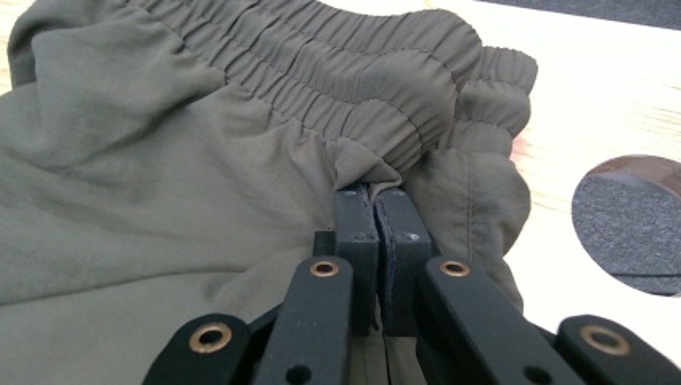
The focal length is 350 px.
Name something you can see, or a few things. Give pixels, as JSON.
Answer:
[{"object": "gathered elastic waistband", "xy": [354, 89]}]

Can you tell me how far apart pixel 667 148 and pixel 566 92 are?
0.040 m

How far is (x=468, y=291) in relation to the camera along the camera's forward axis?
2.49 inches

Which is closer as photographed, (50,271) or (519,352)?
(519,352)

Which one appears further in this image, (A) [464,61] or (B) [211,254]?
(B) [211,254]

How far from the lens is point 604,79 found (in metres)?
0.140

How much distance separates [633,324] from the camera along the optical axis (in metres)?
0.110

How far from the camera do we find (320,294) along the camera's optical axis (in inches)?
2.47

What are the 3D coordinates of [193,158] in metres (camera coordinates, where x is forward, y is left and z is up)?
(0.160, 0.067, 0.016)

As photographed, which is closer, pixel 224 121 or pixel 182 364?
pixel 182 364

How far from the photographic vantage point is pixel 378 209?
0.304 ft

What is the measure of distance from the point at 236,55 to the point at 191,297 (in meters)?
0.117

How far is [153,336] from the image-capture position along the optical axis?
4.53 inches

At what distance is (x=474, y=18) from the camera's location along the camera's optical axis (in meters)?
0.162

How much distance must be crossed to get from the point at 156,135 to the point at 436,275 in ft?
0.496

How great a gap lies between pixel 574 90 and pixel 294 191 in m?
0.120

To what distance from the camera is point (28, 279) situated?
135mm

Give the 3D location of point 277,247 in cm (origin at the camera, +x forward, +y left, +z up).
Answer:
(12.9, 2.3, -2.1)
